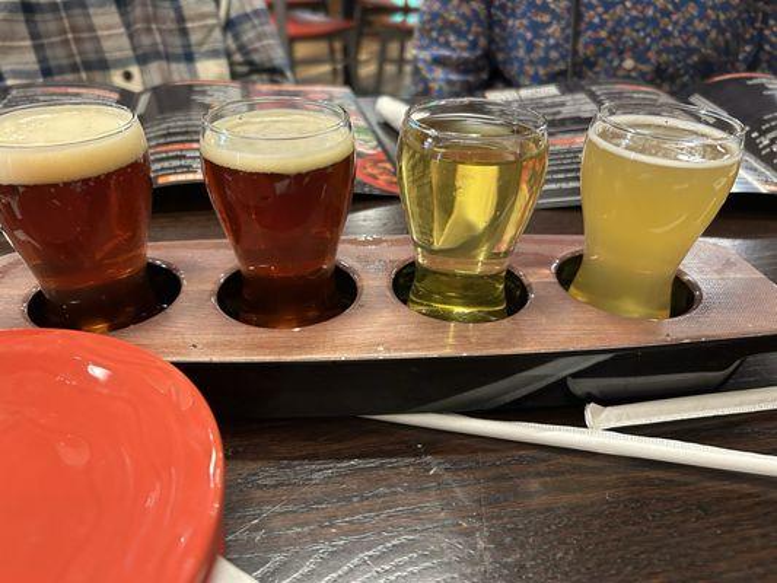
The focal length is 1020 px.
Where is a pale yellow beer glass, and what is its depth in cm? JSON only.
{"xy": [468, 201], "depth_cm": 40.9}
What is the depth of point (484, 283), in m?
0.425
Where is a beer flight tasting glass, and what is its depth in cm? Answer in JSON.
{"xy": [282, 203], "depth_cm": 39.1}
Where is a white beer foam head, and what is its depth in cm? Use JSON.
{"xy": [276, 142], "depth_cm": 38.3}
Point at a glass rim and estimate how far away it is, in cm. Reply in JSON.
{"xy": [680, 107], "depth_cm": 43.3}
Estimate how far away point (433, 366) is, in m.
0.377
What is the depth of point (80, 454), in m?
0.328
